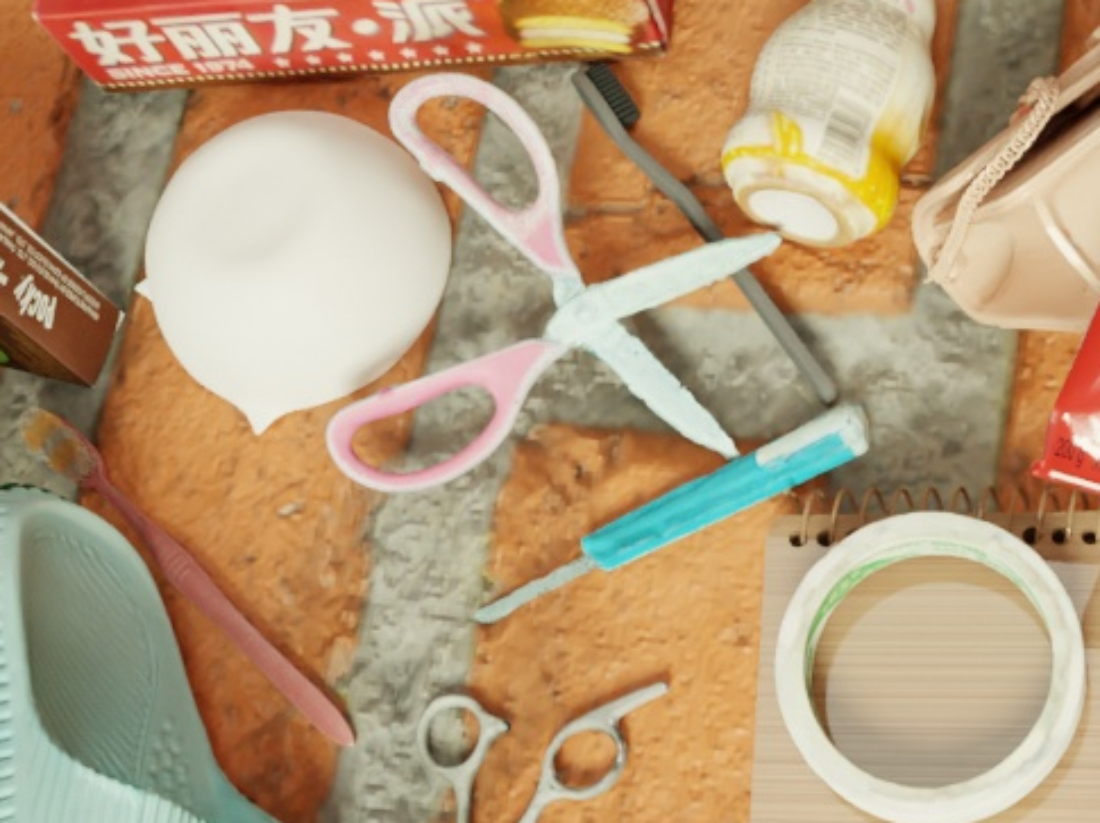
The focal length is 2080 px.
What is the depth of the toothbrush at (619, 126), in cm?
73.1
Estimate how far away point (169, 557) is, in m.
0.72
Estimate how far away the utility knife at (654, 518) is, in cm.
69.6
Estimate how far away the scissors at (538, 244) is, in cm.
70.9
